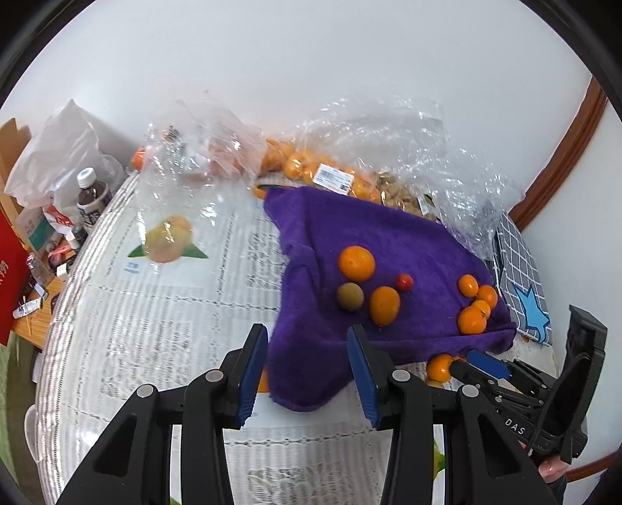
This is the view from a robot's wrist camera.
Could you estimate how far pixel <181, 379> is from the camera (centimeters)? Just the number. 15.3
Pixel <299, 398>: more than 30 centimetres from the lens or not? No
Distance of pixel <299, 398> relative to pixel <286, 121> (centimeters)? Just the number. 40.4
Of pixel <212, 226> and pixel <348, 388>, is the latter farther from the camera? No
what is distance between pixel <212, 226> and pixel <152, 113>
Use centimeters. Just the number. 30.5
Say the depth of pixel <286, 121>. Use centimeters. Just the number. 35.5
